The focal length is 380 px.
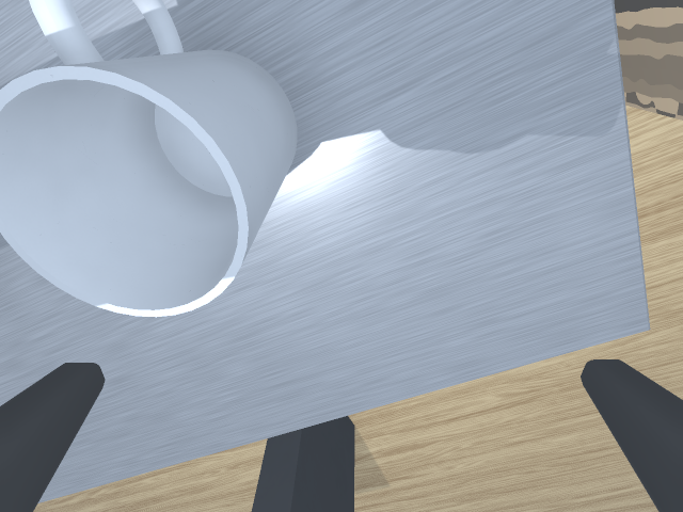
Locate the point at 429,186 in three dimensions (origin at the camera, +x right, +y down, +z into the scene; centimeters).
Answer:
(5.0, -4.0, 22.0)

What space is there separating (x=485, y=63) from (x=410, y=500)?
7.757 feet

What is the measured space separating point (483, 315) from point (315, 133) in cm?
16.6

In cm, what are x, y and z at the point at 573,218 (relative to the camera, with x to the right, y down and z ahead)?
(13.7, -2.2, 22.7)

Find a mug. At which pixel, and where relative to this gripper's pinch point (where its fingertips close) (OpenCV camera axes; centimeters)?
(138,169), offset (-9.9, -6.8, 10.2)

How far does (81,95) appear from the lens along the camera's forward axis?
0.131 metres

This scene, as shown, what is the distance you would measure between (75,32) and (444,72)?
0.154 m

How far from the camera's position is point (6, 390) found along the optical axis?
0.322 metres

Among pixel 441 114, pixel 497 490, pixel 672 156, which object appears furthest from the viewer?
pixel 497 490

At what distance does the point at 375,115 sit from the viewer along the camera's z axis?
20.2 centimetres

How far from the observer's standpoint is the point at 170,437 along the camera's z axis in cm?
34.6

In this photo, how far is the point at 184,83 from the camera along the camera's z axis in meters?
0.112

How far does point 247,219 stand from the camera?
0.113 metres

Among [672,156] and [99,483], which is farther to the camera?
[672,156]

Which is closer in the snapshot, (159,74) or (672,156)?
(159,74)

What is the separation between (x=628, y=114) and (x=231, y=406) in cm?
126.1

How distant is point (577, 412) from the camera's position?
5.478 ft

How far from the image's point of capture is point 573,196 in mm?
221
